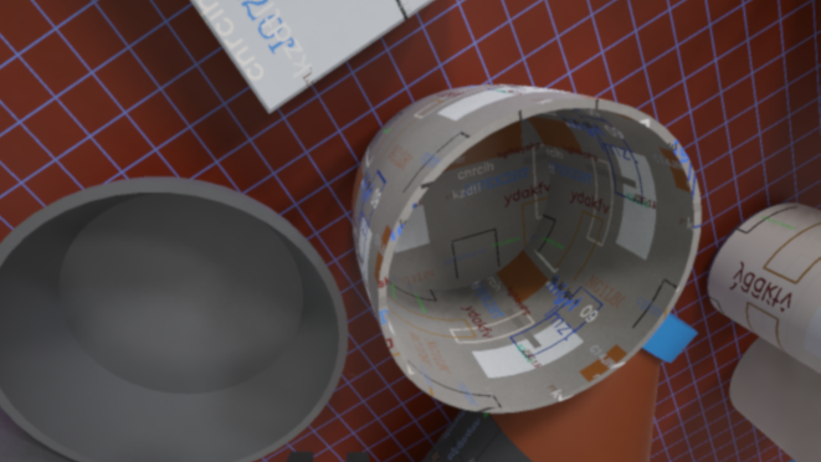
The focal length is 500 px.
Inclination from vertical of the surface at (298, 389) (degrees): 16
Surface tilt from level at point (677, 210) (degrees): 90
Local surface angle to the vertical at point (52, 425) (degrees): 9
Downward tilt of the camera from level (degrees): 63
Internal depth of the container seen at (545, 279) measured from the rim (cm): 5.9
